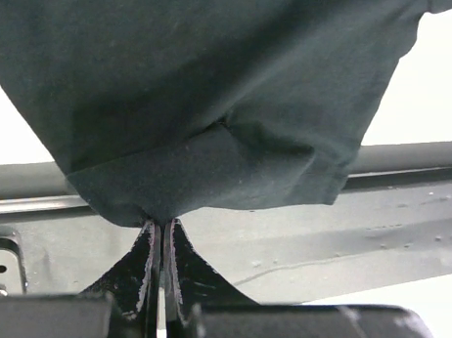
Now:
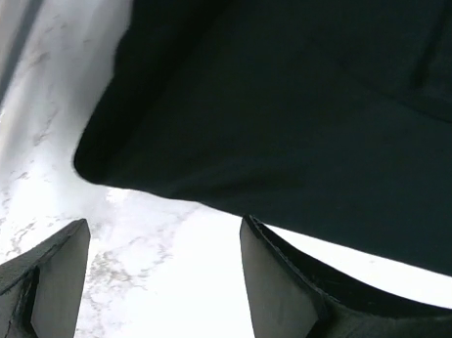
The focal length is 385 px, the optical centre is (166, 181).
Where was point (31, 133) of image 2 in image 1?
out of view
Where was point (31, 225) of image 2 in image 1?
out of view
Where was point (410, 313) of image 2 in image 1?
on the gripper
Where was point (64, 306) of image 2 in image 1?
on the gripper
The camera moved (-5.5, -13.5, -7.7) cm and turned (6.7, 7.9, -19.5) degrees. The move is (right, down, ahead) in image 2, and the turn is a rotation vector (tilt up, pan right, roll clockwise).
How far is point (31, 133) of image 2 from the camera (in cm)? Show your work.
Same point in image 1: out of view, so can't triangulate
Depth by eye ≈ 16.6 cm
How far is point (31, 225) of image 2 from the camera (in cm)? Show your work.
Same point in image 1: out of view, so can't triangulate
Depth by eye ≈ 19.1 cm
